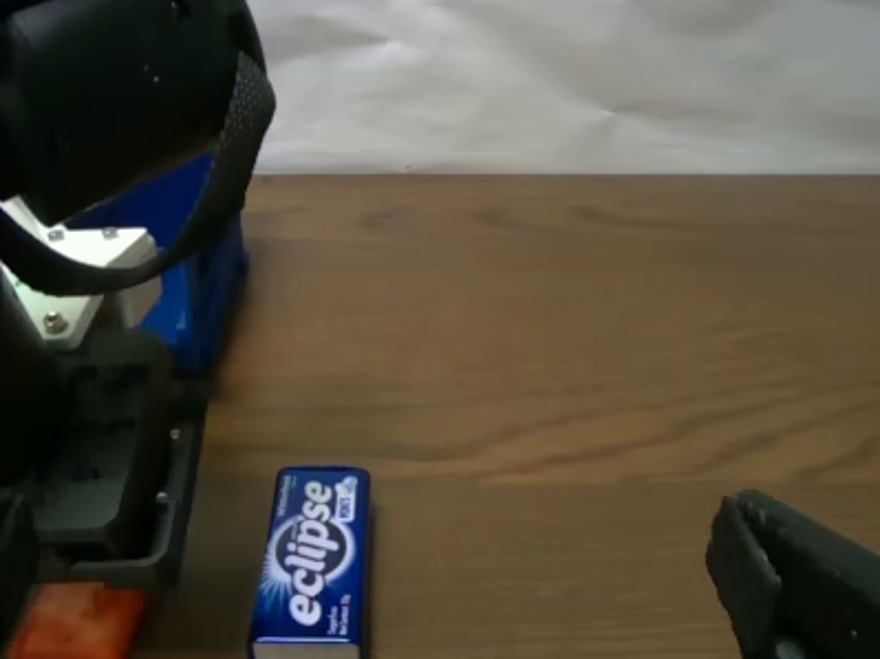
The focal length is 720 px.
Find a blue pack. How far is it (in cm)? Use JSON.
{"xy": [309, 607], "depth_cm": 24.3}
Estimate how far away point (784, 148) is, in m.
0.608
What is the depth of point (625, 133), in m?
0.599
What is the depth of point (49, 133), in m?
0.134
